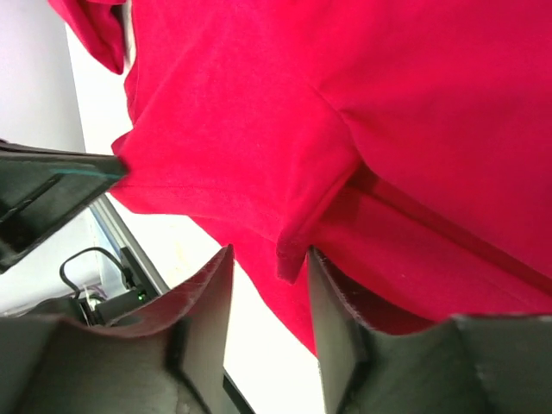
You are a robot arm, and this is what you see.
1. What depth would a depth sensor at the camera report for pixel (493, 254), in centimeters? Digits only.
10.7
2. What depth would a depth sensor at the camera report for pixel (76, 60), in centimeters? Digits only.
44.8
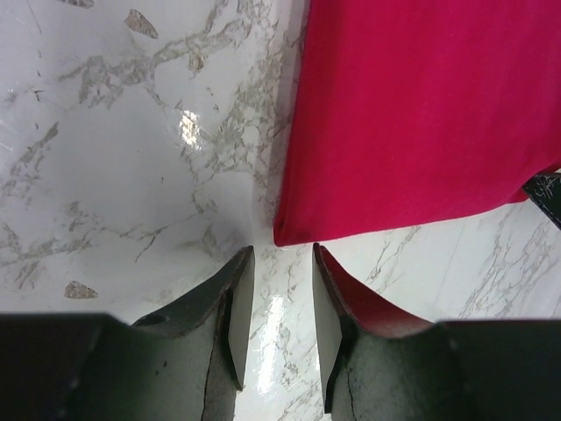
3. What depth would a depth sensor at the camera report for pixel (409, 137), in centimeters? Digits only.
16.8
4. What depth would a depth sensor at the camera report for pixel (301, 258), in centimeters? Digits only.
17.1
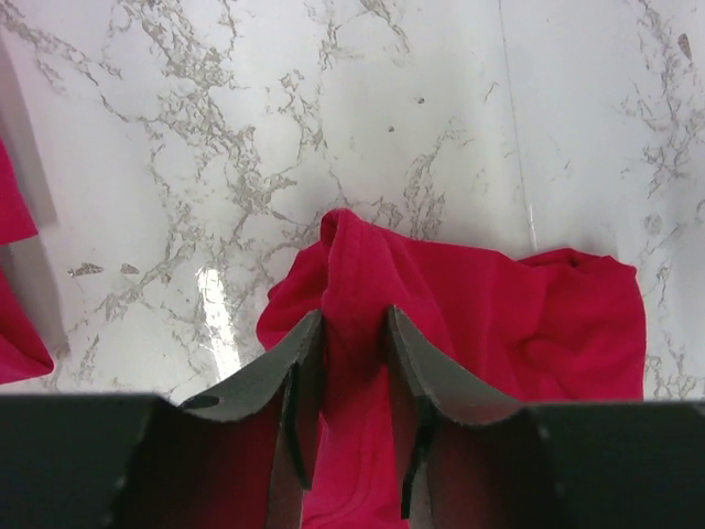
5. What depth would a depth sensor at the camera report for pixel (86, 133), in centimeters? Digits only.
21.2
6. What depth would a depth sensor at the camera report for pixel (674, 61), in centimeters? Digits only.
25.2
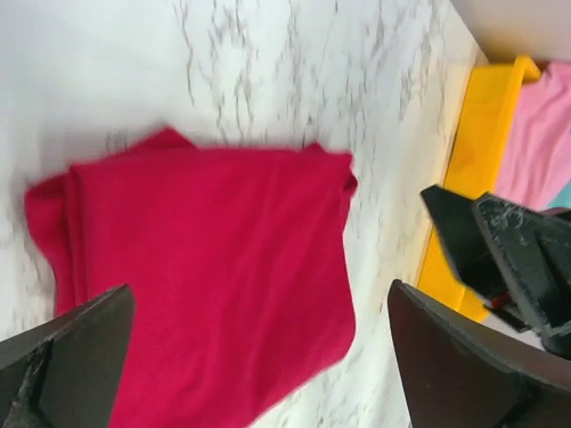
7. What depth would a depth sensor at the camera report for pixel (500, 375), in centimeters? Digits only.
7.8
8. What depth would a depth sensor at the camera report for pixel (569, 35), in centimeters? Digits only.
52.5
